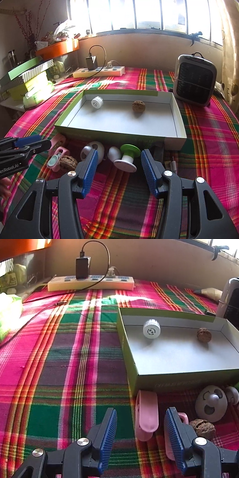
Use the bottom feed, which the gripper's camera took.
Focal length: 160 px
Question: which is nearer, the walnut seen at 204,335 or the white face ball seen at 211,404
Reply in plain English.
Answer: Of the two, the walnut seen at 204,335 and the white face ball seen at 211,404, the one nearest the camera is the white face ball.

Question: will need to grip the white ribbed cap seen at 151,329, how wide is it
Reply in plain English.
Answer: The white ribbed cap seen at 151,329 is roughly 2.7 centimeters across.

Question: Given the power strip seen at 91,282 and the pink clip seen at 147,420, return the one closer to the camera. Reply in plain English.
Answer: For the power strip seen at 91,282 versus the pink clip seen at 147,420, closer to the camera is the pink clip.

